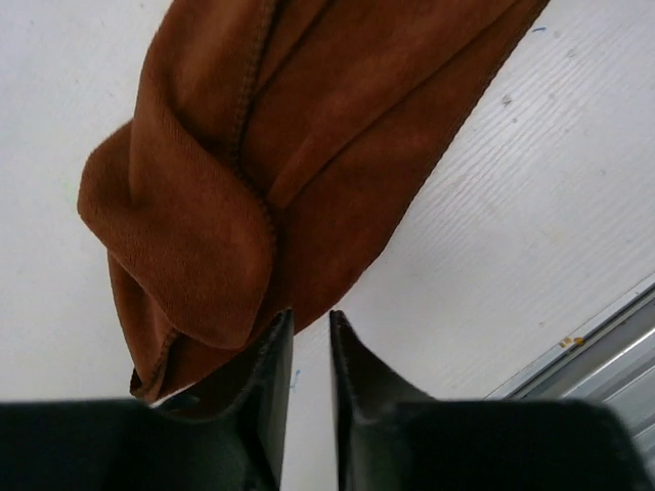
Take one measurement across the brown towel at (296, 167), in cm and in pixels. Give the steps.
Real size ≈ 13.5 cm
Edge pixels: (143, 66), (392, 231)
Apparent size = sqrt((392 - 143)^2 + (231 - 66)^2) = 299 px
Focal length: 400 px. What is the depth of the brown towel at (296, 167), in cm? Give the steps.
Depth = focal length * real size / apparent size = 400 * 13.5 / 299 = 18.1 cm
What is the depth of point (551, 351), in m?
0.21
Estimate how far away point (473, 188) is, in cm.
19.3
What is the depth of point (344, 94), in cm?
17.5
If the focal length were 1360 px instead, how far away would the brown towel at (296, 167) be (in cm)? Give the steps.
Depth = focal length * real size / apparent size = 1360 * 13.5 / 299 = 61.4 cm
